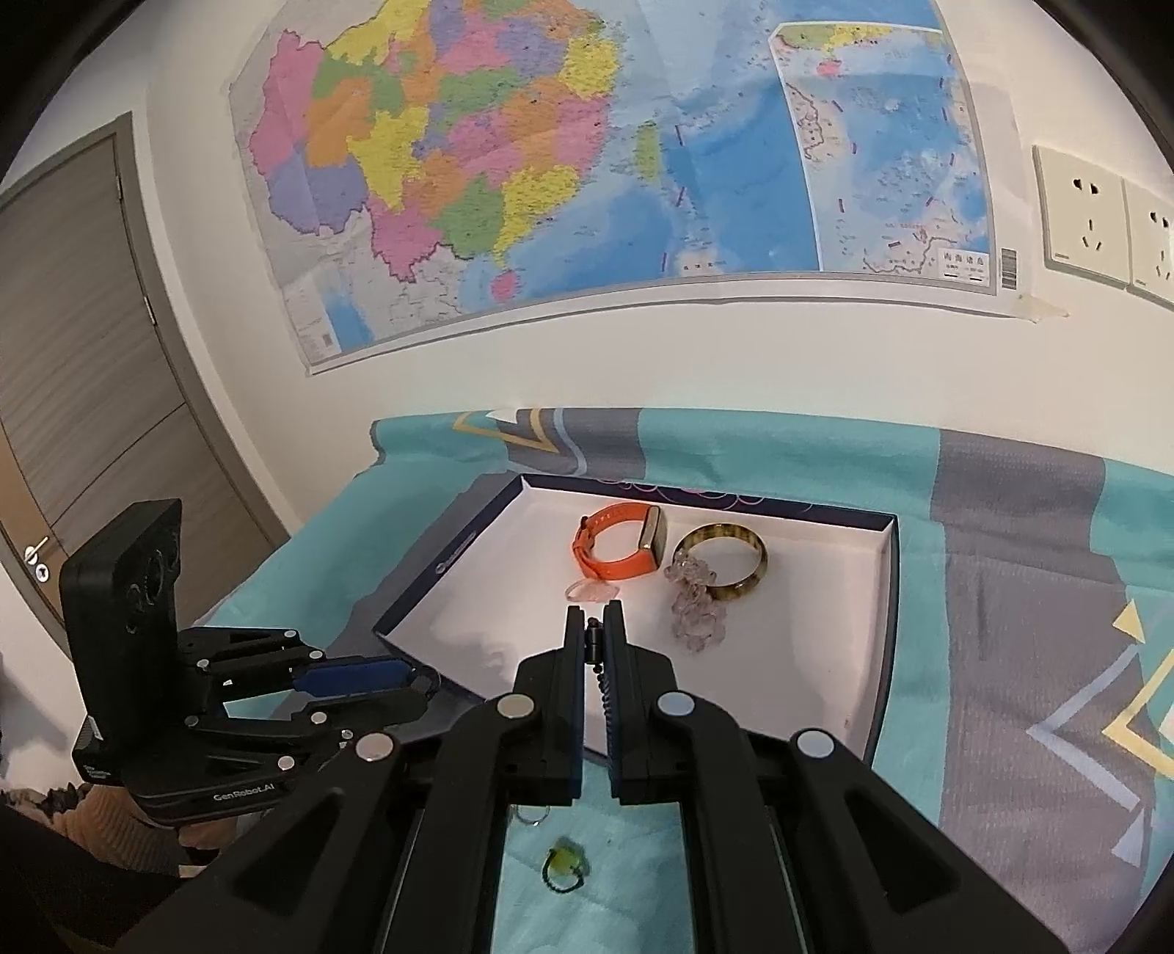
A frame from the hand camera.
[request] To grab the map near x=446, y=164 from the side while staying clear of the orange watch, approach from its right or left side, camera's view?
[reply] left
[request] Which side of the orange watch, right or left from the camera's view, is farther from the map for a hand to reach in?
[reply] right
